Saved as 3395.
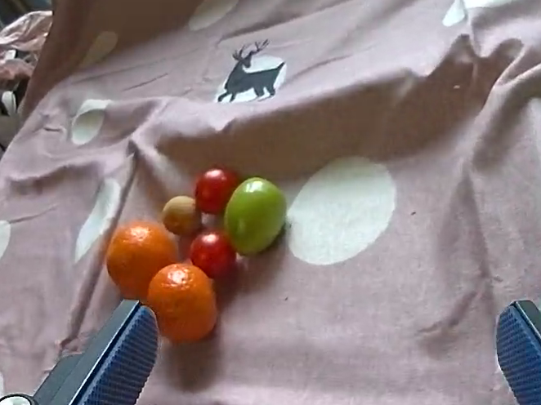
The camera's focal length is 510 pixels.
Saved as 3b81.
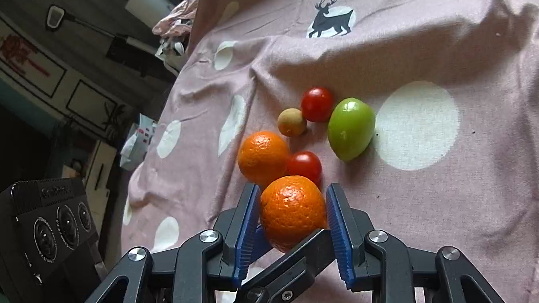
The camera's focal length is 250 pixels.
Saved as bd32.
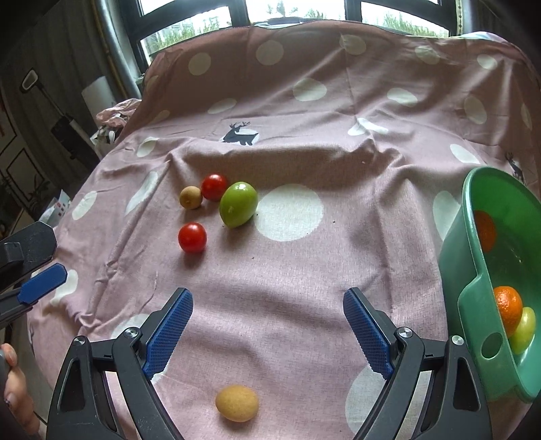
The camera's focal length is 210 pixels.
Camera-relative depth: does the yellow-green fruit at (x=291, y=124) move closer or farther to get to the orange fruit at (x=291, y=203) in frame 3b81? closer
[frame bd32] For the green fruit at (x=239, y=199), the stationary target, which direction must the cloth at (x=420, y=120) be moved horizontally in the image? left
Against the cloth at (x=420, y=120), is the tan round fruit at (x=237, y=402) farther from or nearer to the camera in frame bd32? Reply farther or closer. closer
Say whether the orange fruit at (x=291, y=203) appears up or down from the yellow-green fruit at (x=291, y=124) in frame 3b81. down
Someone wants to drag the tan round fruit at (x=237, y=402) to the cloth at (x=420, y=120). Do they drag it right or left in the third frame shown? right
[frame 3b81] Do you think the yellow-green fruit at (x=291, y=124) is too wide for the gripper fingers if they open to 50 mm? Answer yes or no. no
